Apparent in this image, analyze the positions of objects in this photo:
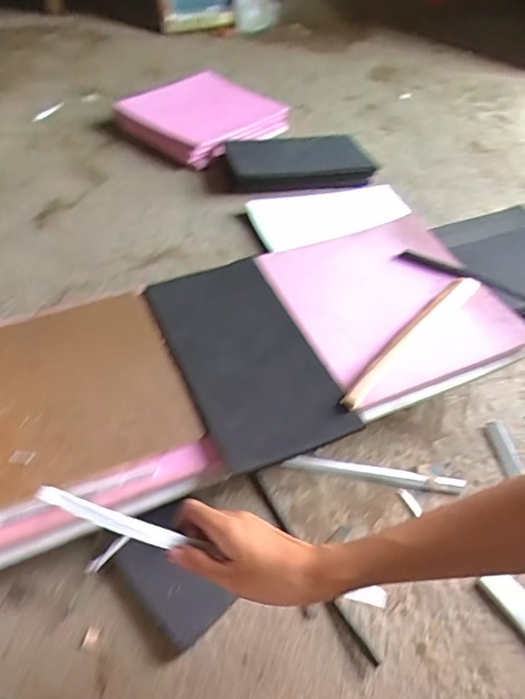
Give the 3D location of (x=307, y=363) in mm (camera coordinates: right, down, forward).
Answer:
(51, 16, 566)

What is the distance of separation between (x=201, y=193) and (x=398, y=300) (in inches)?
17.71

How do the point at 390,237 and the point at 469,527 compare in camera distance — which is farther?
the point at 390,237

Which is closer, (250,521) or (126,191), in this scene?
(250,521)

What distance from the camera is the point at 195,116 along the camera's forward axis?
3.867 feet

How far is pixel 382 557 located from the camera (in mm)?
338

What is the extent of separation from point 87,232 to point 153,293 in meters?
0.31

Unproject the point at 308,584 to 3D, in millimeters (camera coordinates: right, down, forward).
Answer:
(31, 162, 346)

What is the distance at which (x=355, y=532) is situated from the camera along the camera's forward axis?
0.53 m

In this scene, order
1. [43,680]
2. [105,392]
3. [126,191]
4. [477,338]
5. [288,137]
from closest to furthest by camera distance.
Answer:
1. [43,680]
2. [105,392]
3. [477,338]
4. [126,191]
5. [288,137]

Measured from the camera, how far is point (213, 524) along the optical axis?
37.7 centimetres

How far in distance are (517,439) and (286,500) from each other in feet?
0.99

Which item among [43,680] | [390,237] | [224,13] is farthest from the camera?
[224,13]

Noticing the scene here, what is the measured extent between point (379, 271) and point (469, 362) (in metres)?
0.18

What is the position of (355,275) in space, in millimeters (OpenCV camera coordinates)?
(127, -101, 682)

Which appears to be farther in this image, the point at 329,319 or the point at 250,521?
the point at 329,319

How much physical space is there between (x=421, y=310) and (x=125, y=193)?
596 mm

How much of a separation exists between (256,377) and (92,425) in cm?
17.5

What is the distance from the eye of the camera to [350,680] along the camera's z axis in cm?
44.3

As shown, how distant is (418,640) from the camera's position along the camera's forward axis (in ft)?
1.54

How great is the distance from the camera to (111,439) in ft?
1.64

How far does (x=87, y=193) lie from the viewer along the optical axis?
0.93 metres

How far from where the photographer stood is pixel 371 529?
1.746 ft
